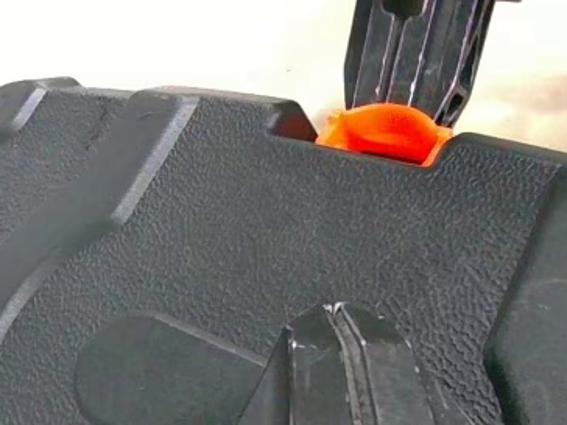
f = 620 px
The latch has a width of 1.2 cm.
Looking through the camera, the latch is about 14.4 cm away.
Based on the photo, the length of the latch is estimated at 3.0 cm.
